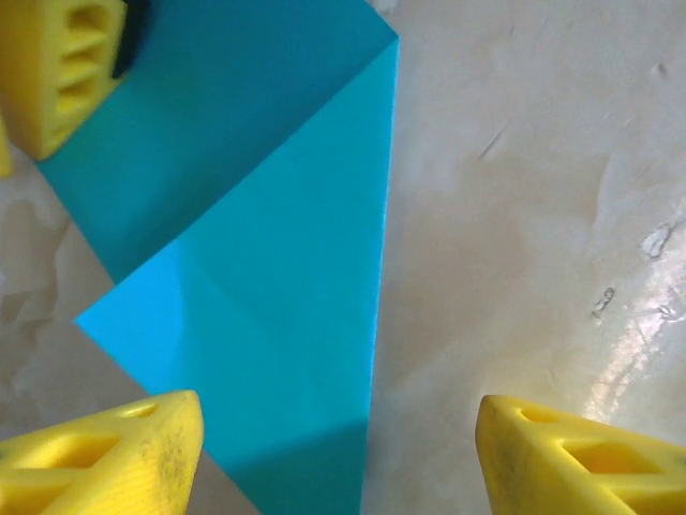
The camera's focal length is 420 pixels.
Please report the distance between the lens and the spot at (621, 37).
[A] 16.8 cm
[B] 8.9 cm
B
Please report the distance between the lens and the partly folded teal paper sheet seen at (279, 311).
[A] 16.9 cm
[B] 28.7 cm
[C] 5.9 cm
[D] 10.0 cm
D
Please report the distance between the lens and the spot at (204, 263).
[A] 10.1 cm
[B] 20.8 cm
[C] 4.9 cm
A
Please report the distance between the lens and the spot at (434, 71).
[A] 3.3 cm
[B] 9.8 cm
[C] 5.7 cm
B
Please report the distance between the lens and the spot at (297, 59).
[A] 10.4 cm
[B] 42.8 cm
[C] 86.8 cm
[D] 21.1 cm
A
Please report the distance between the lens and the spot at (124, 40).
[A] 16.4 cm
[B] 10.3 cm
B
